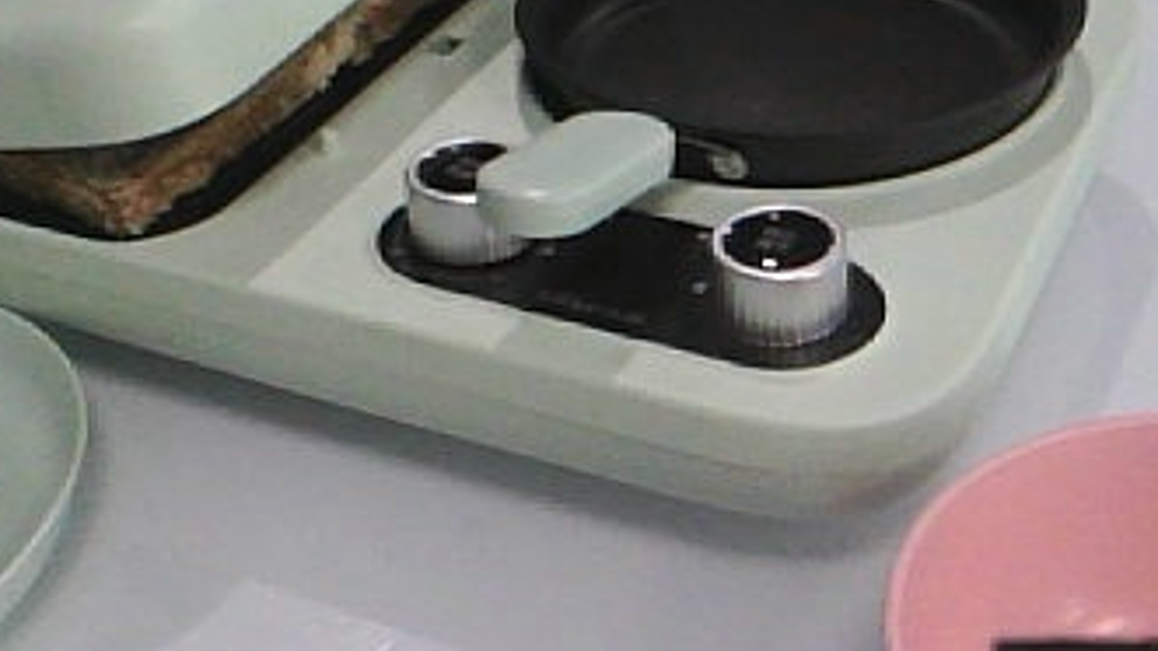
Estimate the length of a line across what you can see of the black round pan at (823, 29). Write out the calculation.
Real size: about 15.6 cm
Edges: (519, 33), (1075, 33)
Size in pixels = 1075 - 519 = 556 px
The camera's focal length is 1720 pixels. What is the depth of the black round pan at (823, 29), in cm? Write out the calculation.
Depth = focal length * real size / size in pixels = 1720 * 15.6 / 556 = 48.3 cm
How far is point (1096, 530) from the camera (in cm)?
37.0
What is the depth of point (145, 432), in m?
0.486
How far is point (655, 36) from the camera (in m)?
0.533
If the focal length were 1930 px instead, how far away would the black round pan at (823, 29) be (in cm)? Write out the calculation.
Depth = focal length * real size / size in pixels = 1930 * 15.6 / 556 = 54.2 cm
